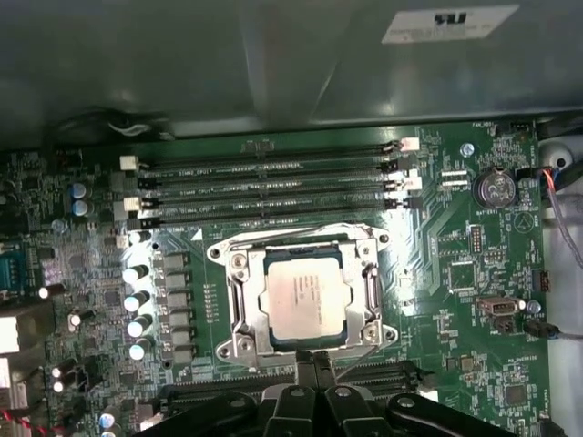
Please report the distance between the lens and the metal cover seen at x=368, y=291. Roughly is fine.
About 20cm.

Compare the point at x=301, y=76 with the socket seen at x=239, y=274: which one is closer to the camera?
The point at x=301, y=76.

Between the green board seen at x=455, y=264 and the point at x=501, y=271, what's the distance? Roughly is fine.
About 3cm.

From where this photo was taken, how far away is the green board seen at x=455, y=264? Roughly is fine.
About 21cm.

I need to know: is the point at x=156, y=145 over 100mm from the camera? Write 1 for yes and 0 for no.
1

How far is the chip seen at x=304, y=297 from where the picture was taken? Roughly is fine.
About 19cm.

